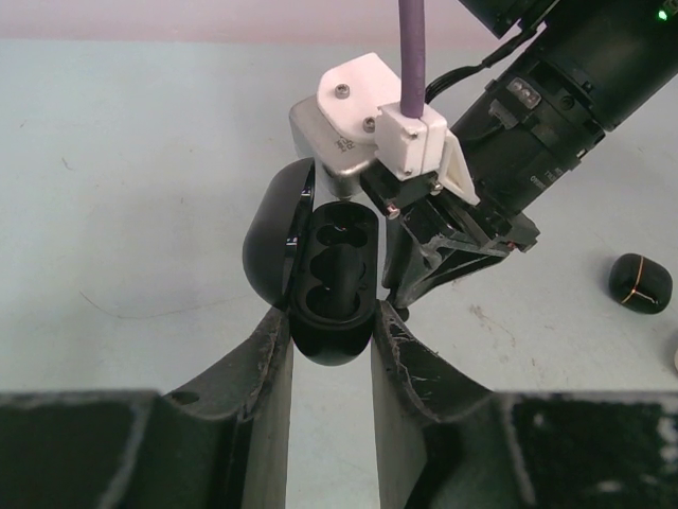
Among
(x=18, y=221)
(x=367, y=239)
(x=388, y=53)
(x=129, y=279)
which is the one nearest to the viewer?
(x=367, y=239)

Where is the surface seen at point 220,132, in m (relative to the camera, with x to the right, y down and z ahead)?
(-0.116, -0.119, 0.446)

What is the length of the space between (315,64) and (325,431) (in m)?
0.46

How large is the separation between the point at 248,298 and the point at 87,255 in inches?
4.76

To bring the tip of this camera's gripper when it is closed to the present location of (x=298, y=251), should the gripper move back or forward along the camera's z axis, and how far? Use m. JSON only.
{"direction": "back", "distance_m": 0.020}

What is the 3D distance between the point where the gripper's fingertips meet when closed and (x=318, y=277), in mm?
26

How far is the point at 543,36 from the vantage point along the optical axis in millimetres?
202

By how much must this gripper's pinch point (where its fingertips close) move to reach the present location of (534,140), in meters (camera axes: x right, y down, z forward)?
(0.089, -0.069, 0.054)

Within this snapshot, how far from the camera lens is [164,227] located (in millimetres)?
353

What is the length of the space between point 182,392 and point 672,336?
394 millimetres

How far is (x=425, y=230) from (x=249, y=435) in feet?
0.50

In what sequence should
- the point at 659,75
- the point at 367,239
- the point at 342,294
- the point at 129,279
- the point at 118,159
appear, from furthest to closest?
the point at 118,159 > the point at 129,279 > the point at 659,75 > the point at 367,239 > the point at 342,294

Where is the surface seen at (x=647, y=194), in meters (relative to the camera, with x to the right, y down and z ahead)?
(0.326, -0.063, 0.473)

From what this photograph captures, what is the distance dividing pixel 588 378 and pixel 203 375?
307 millimetres

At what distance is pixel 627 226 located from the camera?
433 mm

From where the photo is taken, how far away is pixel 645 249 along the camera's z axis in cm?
41.2

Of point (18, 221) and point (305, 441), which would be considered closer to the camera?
point (305, 441)

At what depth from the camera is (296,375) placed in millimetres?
286

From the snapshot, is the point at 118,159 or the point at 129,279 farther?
the point at 118,159

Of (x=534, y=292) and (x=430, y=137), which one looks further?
(x=534, y=292)

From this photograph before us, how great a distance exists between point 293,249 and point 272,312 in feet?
0.06

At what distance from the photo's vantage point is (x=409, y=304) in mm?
310

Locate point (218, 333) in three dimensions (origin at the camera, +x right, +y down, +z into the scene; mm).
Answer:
(-79, 52, 298)

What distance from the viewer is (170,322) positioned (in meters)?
0.30

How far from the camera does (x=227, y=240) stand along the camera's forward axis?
353 millimetres

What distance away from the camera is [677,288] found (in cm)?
38.3

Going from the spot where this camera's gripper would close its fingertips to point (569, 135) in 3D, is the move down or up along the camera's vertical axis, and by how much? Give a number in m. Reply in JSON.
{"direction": "up", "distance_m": 0.071}
